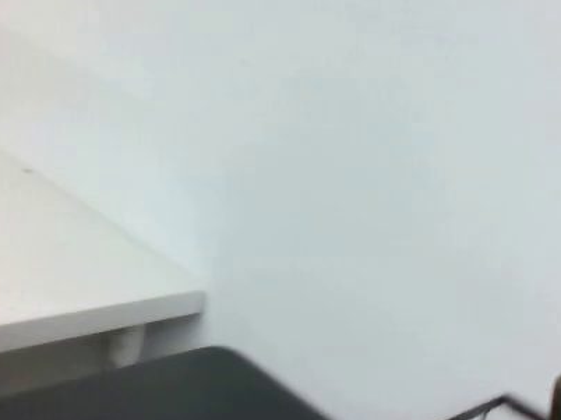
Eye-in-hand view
1. How far apart are point (x=311, y=268) and point (x=20, y=144) in real space, point to point? Report lengths in centimetres. Digits only.
58.9
2. Is point (x=398, y=316) out past 40 cm from the camera? Write 1 for yes and 0 for no.
1
3. Compute the depth of point (x=311, y=268) in camera coordinates. Report lengths in centimetres. Digits only.
94.9
4. Identify whichever of point (x=236, y=275) and point (x=20, y=144) lies farther from the camera.
point (x=20, y=144)
5. Distance of point (x=105, y=106) from the lens? Report lengths in centimetres. Digits only.
115.7
6. What distance is point (x=85, y=30) from the camera at? Report lengths in centimetres. Digits only.
116.9
7. Less than 200 cm between the lens and point (x=116, y=176)? Write 1 for yes and 0 for no.
1
